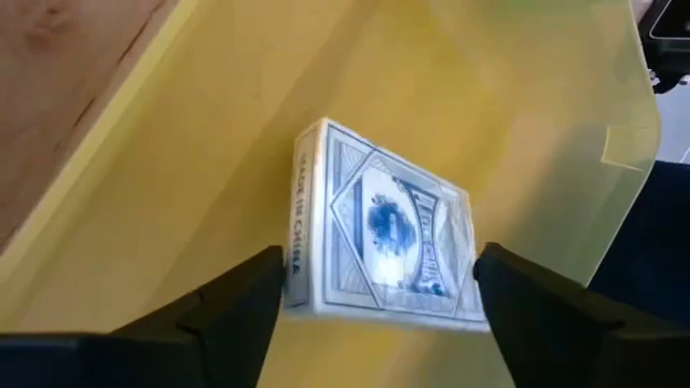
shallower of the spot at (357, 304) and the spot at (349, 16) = the spot at (357, 304)
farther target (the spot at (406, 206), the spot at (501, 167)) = the spot at (501, 167)
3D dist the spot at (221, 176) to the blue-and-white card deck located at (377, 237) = 5.9cm
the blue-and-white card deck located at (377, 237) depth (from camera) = 11.2cm
